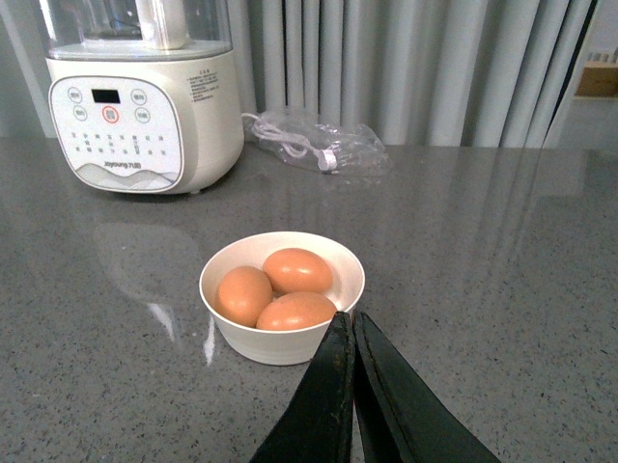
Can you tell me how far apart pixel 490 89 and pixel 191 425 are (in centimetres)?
68.0

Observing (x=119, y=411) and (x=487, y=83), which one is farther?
(x=487, y=83)

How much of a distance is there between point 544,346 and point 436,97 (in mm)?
513

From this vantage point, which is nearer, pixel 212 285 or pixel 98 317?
pixel 212 285

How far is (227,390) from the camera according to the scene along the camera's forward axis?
0.826 ft

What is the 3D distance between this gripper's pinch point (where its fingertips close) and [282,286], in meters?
0.204

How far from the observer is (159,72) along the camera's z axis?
40.2 cm

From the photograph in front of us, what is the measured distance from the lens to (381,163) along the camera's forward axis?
1.883ft

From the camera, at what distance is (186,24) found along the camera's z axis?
16.53 inches

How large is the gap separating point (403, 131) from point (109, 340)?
59.1 centimetres

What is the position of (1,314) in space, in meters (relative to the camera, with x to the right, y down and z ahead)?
(-0.253, 0.065, 0.312)

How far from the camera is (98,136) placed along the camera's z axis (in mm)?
432

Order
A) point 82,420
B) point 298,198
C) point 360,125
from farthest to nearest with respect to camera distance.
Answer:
1. point 360,125
2. point 298,198
3. point 82,420

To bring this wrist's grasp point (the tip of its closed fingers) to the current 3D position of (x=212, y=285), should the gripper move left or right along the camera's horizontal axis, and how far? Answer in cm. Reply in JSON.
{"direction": "left", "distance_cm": 8.0}

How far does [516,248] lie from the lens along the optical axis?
0.402 meters

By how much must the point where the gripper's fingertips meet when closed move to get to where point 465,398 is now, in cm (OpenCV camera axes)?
(9.3, 8.3, 14.7)

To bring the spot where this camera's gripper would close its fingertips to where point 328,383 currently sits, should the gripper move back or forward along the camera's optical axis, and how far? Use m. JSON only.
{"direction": "back", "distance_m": 0.028}

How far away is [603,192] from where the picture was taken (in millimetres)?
523

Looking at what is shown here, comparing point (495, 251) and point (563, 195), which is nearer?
point (495, 251)

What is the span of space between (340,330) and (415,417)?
2.8cm

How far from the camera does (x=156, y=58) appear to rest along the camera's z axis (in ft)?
1.317

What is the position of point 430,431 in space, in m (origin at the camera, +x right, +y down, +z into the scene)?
(0.019, 0.031, 0.061)

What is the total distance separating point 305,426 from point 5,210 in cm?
55.8

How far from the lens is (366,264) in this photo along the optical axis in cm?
37.5

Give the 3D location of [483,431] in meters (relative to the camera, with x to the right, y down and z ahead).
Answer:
(0.104, 0.117, 0.228)

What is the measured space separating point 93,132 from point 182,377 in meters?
0.316

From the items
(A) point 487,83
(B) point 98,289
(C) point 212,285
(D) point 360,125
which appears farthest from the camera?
(A) point 487,83
